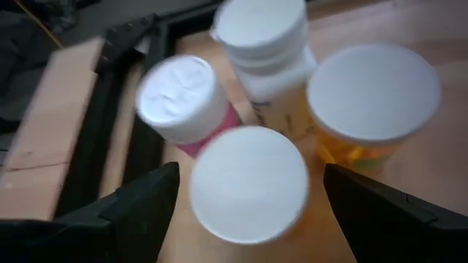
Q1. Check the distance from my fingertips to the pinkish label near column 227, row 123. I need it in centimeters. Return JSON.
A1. {"value_cm": 2.8}

